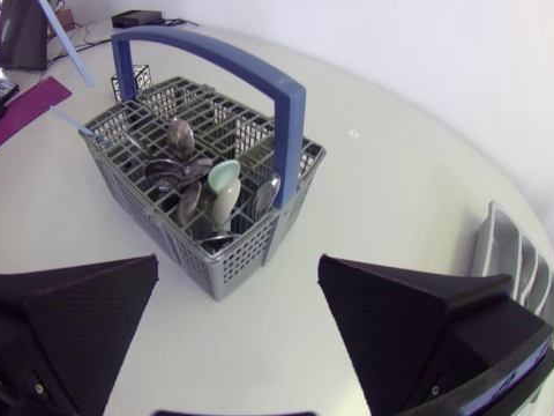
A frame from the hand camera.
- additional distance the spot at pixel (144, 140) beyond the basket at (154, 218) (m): 0.04
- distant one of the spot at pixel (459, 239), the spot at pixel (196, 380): spot at pixel (459, 239)
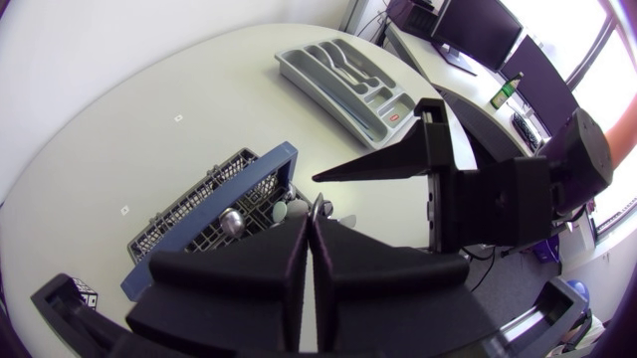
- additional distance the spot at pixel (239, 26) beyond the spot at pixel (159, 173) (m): 0.33
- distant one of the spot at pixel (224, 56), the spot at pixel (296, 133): spot at pixel (224, 56)
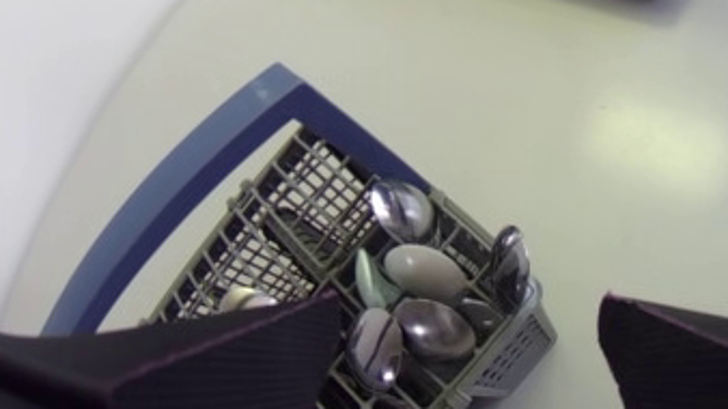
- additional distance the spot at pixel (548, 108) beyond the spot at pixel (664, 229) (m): 0.07
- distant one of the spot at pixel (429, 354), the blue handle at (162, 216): spot at pixel (429, 354)
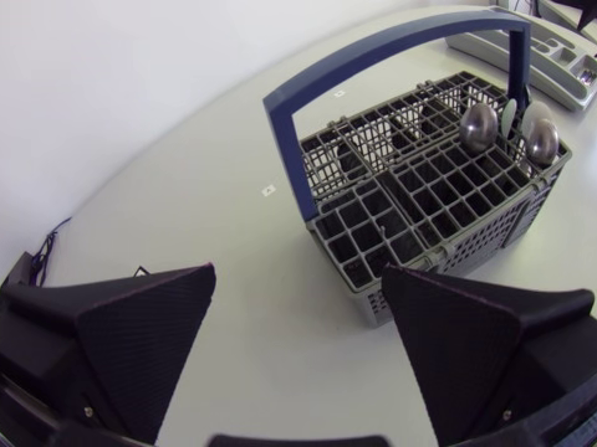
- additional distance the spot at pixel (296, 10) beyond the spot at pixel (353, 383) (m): 0.34
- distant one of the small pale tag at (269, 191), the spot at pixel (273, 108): small pale tag at (269, 191)
